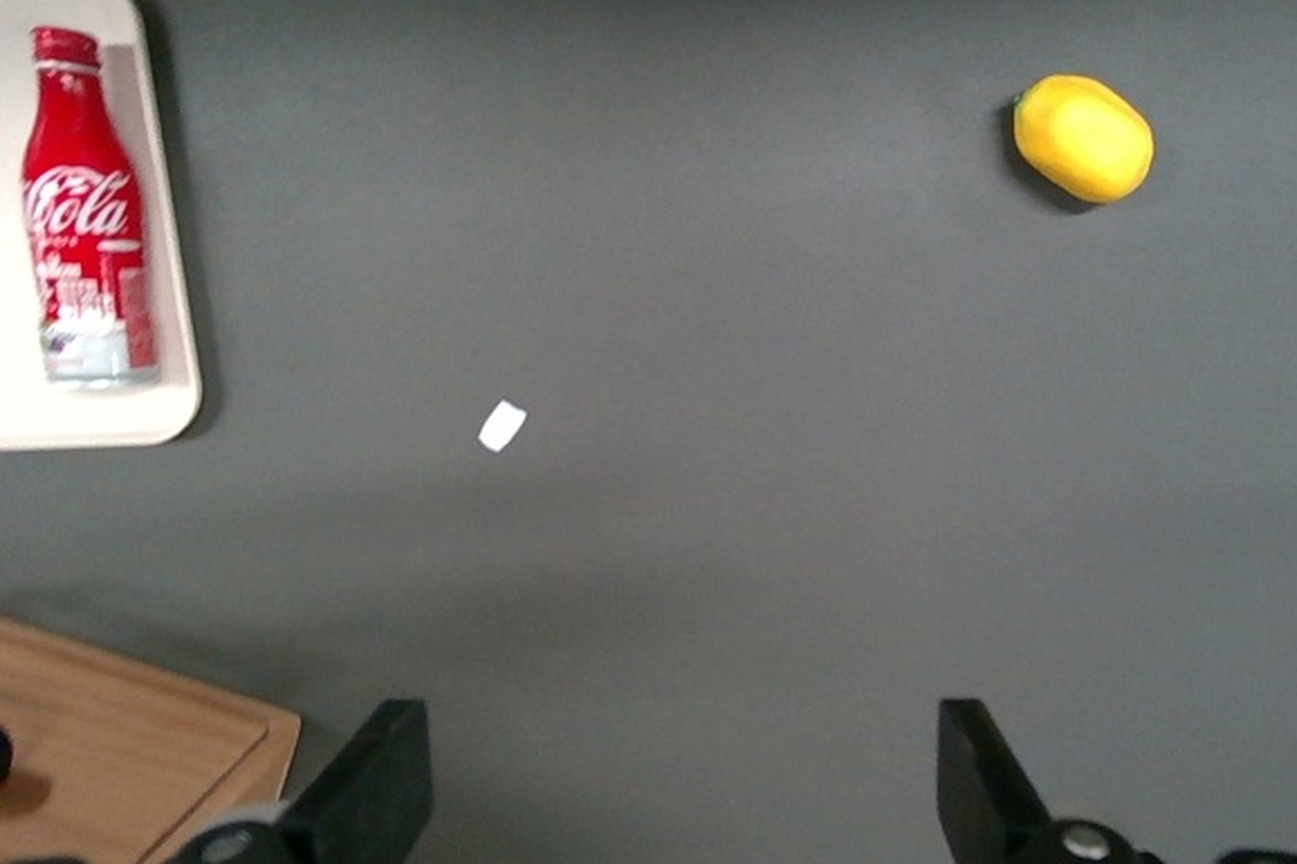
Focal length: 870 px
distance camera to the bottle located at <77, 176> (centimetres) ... 45.4
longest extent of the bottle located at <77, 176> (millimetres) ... 189
